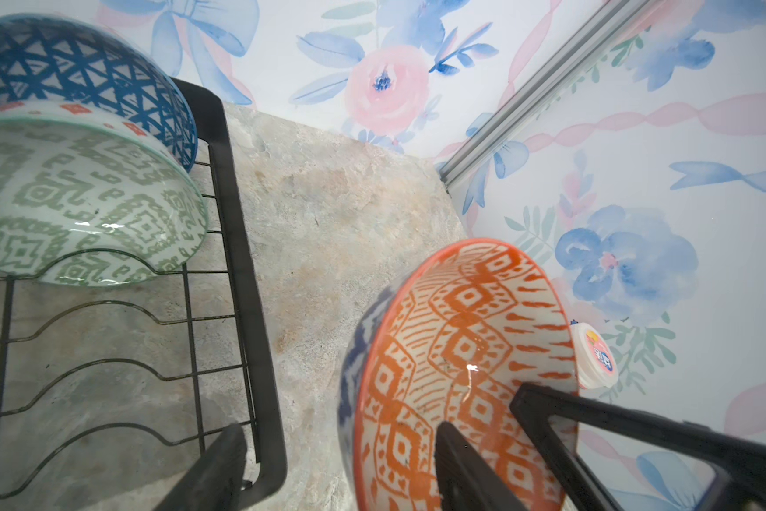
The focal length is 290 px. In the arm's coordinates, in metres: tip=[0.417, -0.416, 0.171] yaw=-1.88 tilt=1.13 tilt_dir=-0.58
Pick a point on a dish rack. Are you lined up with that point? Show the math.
Dish rack: pixel (258, 392)
Going straight down, the gripper lands at: (338, 440)
Error right in the image ≈ 0.002 m
Error up in the image ≈ 0.035 m
Image right, in the arm's axes = (cos(yaw), sin(yaw)) = (cos(-1.88), sin(-1.88)) = (-0.304, -0.953)
Image up, in the arm's axes = (-sin(yaw), cos(yaw)) = (0.953, -0.304)
Move = error right · image right + error up · image up = 0.002 · (-0.304, -0.953) + 0.035 · (0.953, -0.304) = (0.033, -0.013) m
New position = tip + move = (0.417, -0.416) + (0.033, -0.013) = (0.450, -0.429) m
Distance to move = √(0.033² + (-0.013)²) = 0.035 m
Lined up (within 0.02 m)? 0.035 ≥ 0.02, so no
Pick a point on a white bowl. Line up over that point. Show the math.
White bowl: pixel (51, 179)
Going straight down, the gripper lands at: (338, 440)
Error right in the image ≈ -0.144 m
Error up in the image ≈ 0.137 m
Image right, in the arm's axes = (cos(yaw), sin(yaw)) = (cos(-1.88), sin(-1.88)) = (-0.304, -0.953)
Image up, in the arm's axes = (-sin(yaw), cos(yaw)) = (0.953, -0.304)
Move = error right · image right + error up · image up = -0.144 · (-0.304, -0.953) + 0.137 · (0.953, -0.304) = (0.174, 0.096) m
New position = tip + move = (0.417, -0.416) + (0.174, 0.096) = (0.591, -0.320) m
Distance to move = √(0.174² + 0.096²) = 0.199 m
Already lined up (within 0.02 m)? 0.199 ≥ 0.02, so no
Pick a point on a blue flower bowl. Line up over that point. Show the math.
Blue flower bowl: pixel (25, 57)
Going straight down, the gripper lands at: (338, 440)
Error right in the image ≈ -0.177 m
Error up in the image ≈ 0.195 m
Image right, in the arm's axes = (cos(yaw), sin(yaw)) = (cos(-1.88), sin(-1.88)) = (-0.304, -0.953)
Image up, in the arm's axes = (-sin(yaw), cos(yaw)) = (0.953, -0.304)
Move = error right · image right + error up · image up = -0.177 · (-0.304, -0.953) + 0.195 · (0.953, -0.304) = (0.240, 0.109) m
New position = tip + move = (0.417, -0.416) + (0.240, 0.109) = (0.657, -0.307) m
Distance to move = √(0.240² + 0.109²) = 0.264 m
Already lined up (within 0.02 m)? 0.264 ≥ 0.02, so no
